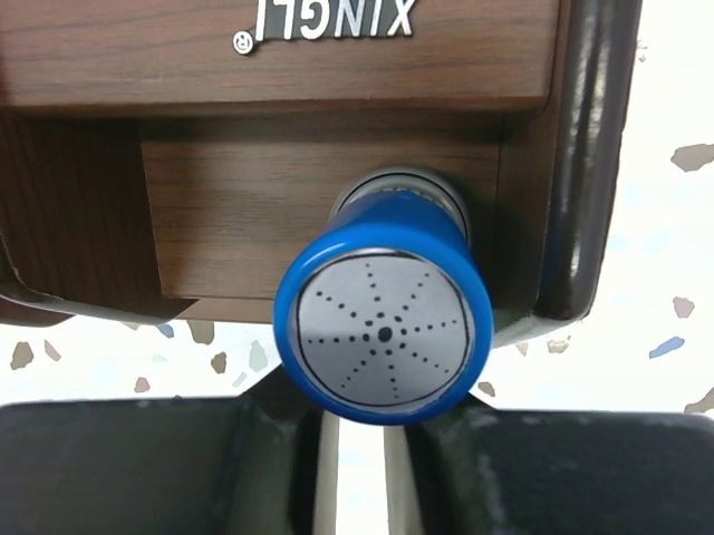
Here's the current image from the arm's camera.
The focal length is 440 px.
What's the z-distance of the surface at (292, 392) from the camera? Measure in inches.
3.3 inches or so.
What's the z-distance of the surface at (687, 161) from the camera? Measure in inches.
7.1 inches or so.
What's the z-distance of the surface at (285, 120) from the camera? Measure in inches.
4.2 inches or so.
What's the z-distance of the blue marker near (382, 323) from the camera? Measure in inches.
2.1 inches or so.
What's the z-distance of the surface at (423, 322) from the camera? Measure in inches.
2.0 inches or so.
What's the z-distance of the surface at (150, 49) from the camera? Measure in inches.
2.8 inches or so.
